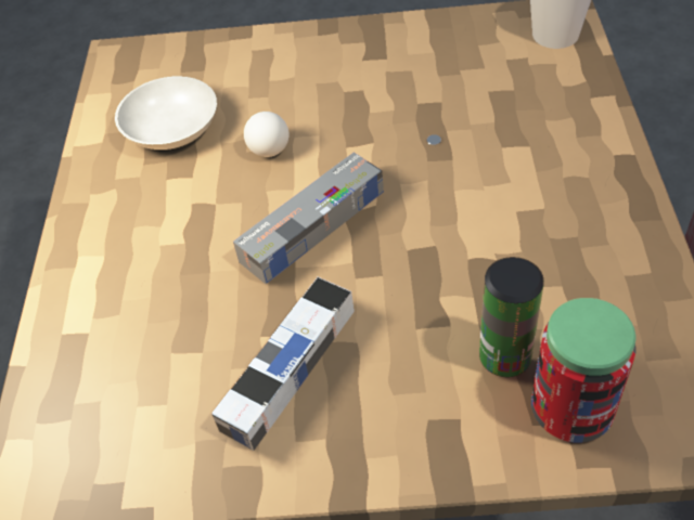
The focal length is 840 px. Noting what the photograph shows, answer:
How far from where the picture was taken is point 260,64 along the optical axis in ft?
3.94

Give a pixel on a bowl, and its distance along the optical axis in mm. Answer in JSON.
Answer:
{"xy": [166, 113], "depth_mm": 1143}

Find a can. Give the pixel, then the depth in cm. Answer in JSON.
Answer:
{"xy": [510, 315], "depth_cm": 76.0}

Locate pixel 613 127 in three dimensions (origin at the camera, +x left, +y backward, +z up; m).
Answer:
(-0.336, -1.061, 0.168)

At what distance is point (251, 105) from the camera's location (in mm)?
1145

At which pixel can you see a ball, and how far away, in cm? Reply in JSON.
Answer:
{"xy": [266, 133], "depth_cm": 103.5}

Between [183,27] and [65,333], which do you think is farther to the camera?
[183,27]

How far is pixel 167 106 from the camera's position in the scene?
45.17 inches

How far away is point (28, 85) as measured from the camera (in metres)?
2.35

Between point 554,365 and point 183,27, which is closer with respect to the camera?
point 554,365

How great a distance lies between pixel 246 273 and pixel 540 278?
13.91 inches

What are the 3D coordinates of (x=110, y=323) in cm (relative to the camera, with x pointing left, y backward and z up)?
(26.2, -93.0, -7.0)

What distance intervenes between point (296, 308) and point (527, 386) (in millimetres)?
247

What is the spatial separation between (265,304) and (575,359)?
14.33 inches

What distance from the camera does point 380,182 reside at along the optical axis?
100.3 cm

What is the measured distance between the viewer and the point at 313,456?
2.652 feet

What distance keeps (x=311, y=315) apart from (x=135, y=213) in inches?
11.85

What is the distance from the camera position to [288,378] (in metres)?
0.83

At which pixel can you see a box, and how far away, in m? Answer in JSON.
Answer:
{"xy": [308, 217], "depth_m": 0.953}

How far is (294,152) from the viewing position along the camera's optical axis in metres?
1.08

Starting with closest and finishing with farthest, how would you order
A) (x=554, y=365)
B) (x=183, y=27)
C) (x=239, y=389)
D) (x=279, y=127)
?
(x=554, y=365) → (x=239, y=389) → (x=279, y=127) → (x=183, y=27)
